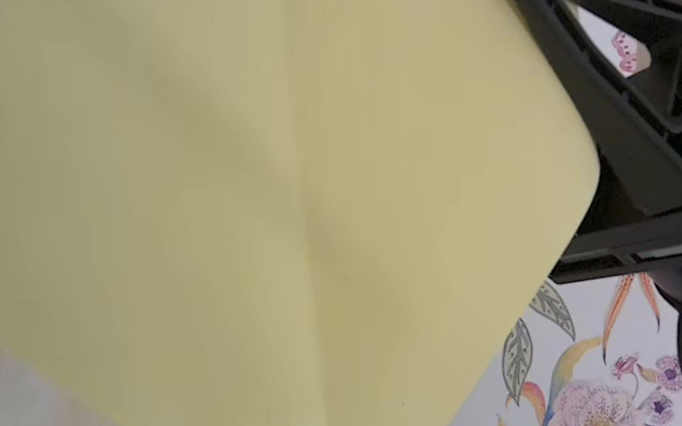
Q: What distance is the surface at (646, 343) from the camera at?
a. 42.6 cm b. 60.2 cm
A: b
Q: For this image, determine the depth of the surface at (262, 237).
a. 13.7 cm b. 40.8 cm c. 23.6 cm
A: a
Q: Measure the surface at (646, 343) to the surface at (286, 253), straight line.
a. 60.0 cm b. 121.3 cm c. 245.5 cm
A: a
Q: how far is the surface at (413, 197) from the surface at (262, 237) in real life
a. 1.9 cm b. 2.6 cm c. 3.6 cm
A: c
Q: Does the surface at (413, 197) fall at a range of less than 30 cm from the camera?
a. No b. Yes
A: b
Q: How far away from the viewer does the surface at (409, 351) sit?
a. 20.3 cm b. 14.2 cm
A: b
